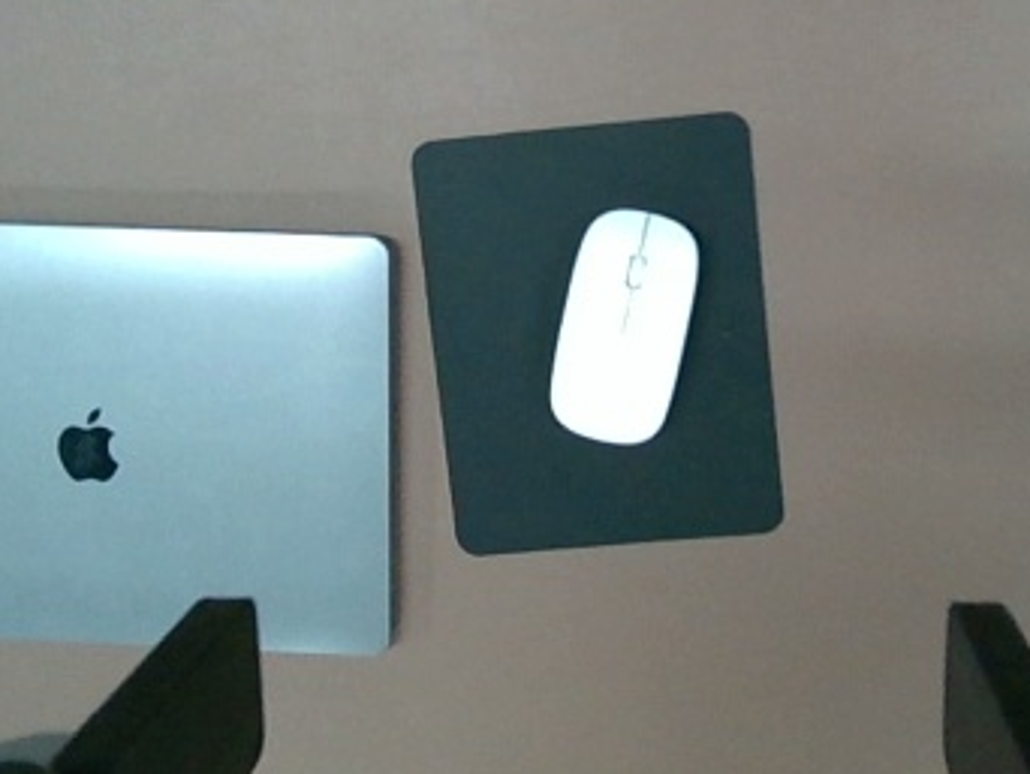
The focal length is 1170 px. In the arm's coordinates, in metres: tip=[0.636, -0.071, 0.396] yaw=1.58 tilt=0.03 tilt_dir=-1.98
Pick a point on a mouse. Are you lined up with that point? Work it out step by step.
Mouse: pixel (627, 329)
Where the gripper would land: (676, 291)
Gap right in the image ≈ -0.023 m
Gap up in the image ≈ -0.017 m
Image right, in the arm's axes = (cos(yaw), sin(yaw)) = (cos(1.58), sin(1.58)) = (-0.009, 1.000)
Image up, in the arm's axes = (-sin(yaw), cos(yaw)) = (-1.000, -0.009)
Move = gap right × image right + gap up × image up = -0.023 × (-0.009, 1.000) + (-0.017) × (-1.000, -0.009) = (0.017, -0.023) m
Goal = tip + move = (0.636, -0.071) + (0.017, -0.023) = (0.653, -0.094) m
Length of the move = √(0.017² + (-0.023)²) = 0.029 m
Lined up (within 0.02 m)? 0.029 ≥ 0.02, so no
